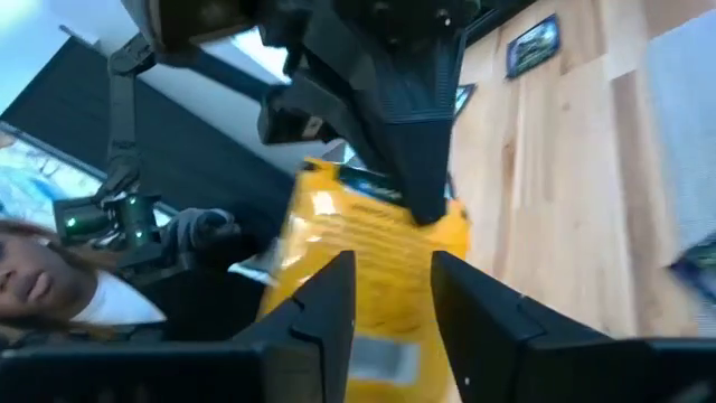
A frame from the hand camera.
Is the point at (271, 106) further back in the scene than the point at (554, 280)?
Nope
Is the point at (216, 158) further back in the scene than the point at (595, 156)?
Yep
Is the point at (410, 286) further back in the scene than the point at (514, 233)?
Nope
I'm wondering how far the point at (595, 156) is from the point at (216, 158). I need it in centimeters. No need to be exact. Just the number.
208
Find the depth of the point at (596, 187). I need it in centimeters. No need to be exact. Just the number.
27
Can you measure the point at (554, 280) to the point at (271, 106) (centimeters)? No need to be exact. Just the number.
22
